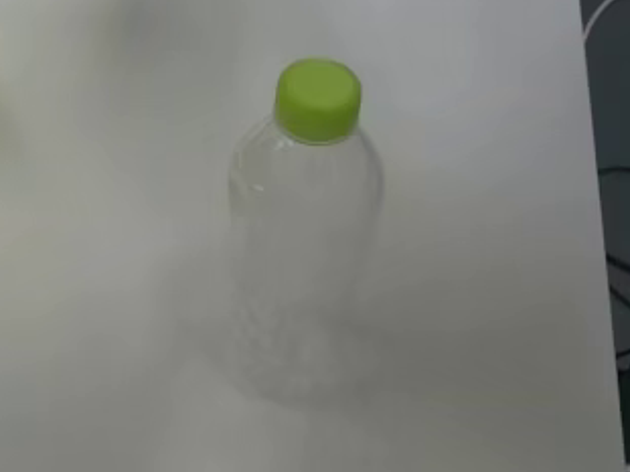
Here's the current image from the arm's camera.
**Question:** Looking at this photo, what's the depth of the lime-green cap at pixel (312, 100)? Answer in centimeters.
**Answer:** 28

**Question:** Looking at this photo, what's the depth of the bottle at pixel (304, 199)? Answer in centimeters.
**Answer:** 31

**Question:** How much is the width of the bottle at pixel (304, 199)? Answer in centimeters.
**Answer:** 6

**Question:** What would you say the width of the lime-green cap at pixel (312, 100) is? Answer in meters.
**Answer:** 0.03

